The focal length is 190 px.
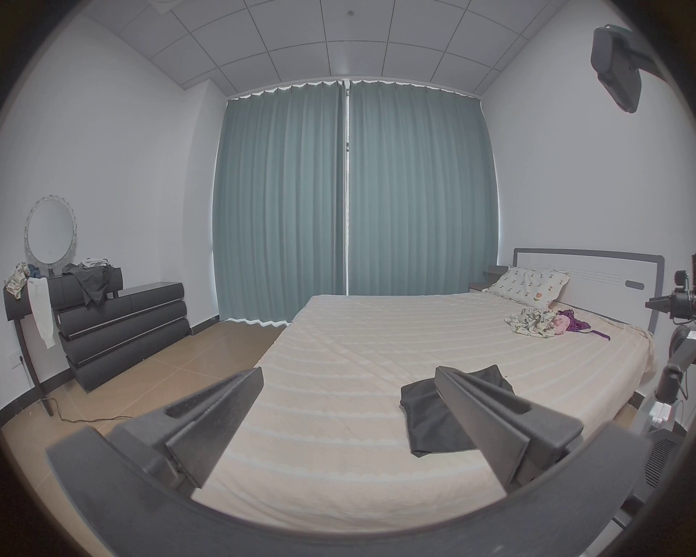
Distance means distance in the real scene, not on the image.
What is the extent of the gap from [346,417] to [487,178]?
2604 millimetres

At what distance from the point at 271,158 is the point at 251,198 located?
0.495 m

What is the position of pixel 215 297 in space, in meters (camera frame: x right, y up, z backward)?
(-1.568, -0.221, -1.959)

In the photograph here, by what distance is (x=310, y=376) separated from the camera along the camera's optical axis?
0.515 metres

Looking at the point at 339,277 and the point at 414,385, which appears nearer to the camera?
the point at 414,385

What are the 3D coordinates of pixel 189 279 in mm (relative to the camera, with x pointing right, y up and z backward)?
(-1593, -4, -1548)

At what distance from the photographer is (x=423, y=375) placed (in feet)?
1.679

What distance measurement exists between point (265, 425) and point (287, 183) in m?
2.049

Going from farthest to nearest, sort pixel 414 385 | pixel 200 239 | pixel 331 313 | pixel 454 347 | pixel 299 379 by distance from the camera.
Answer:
pixel 200 239 → pixel 331 313 → pixel 454 347 → pixel 299 379 → pixel 414 385

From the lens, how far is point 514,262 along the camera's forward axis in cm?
153.9

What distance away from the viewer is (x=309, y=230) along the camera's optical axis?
1.886m

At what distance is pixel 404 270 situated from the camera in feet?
6.288

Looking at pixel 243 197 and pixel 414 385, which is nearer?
pixel 414 385

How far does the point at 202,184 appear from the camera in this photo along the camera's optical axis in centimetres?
161.6

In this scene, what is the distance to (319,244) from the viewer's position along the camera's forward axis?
1.902 metres

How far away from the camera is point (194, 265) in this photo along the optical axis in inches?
63.91

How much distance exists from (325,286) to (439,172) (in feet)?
5.760

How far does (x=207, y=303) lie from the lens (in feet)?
5.929

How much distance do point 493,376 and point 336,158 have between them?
6.945 feet

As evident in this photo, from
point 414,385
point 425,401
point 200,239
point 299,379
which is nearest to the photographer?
point 425,401

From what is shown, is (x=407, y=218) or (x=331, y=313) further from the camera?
(x=407, y=218)

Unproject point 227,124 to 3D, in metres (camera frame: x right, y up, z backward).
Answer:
(-1.497, 1.929, -1.683)

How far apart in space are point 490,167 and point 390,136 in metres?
1.248
